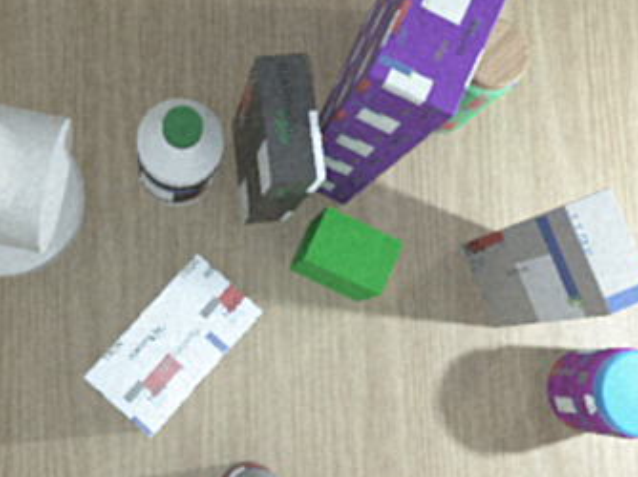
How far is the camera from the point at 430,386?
2.557ft

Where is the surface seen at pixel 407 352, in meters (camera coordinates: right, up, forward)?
(0.078, -0.101, 0.780)

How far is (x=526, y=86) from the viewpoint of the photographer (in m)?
0.839

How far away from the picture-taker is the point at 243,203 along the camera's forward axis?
74.9cm

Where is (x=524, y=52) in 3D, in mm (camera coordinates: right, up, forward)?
(158, 145, 692)

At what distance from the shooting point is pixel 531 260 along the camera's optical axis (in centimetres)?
68.4

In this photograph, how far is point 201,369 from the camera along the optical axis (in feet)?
2.179

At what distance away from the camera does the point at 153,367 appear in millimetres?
657

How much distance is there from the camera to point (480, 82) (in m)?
0.685

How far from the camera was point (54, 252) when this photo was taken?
70.0 centimetres

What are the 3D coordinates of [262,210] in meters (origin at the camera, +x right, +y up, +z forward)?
(-0.046, 0.023, 0.705)

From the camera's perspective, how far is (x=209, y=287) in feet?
2.213
